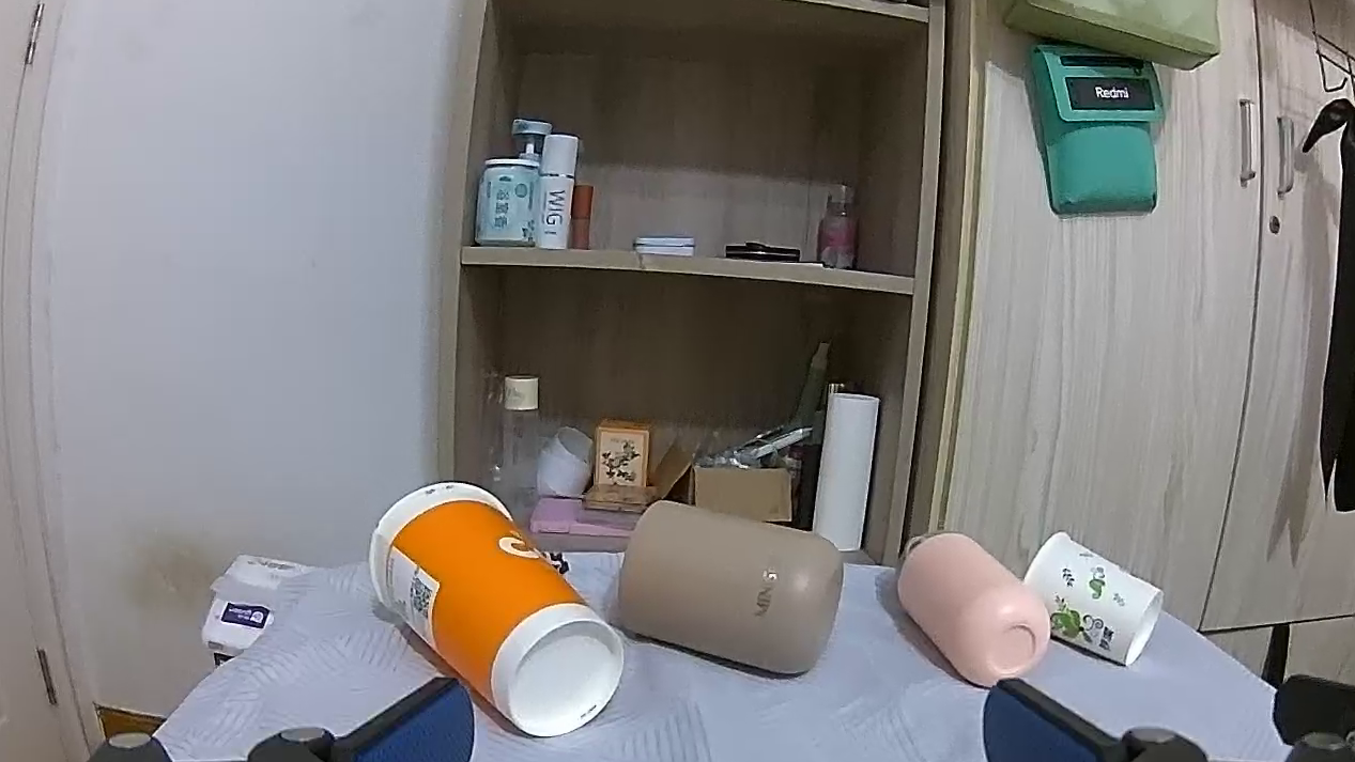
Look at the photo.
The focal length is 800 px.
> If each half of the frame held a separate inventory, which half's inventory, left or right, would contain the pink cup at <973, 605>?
Right
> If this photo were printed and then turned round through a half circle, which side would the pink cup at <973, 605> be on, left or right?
Left
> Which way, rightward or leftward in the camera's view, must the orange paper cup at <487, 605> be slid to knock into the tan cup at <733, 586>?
Rightward
